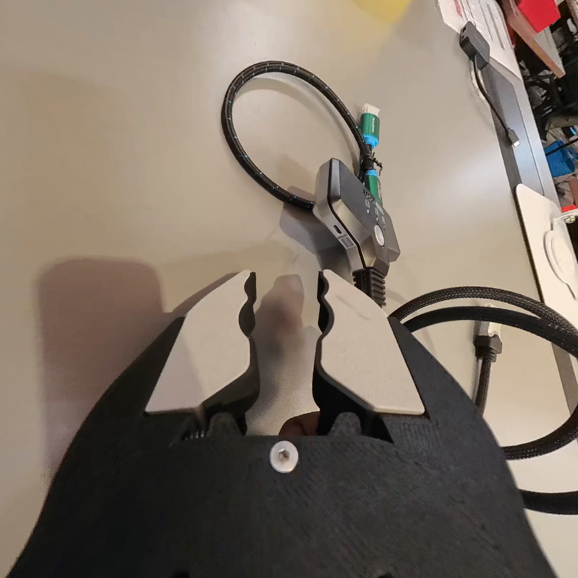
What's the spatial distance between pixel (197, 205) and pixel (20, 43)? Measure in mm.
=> 113 mm.
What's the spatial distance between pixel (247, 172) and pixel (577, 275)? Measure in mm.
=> 545 mm.
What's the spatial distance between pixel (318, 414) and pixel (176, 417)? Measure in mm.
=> 109 mm.
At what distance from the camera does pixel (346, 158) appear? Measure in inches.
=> 8.6 in.
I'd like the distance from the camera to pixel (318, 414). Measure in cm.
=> 14.9 cm.
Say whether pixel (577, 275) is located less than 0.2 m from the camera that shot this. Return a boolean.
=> False
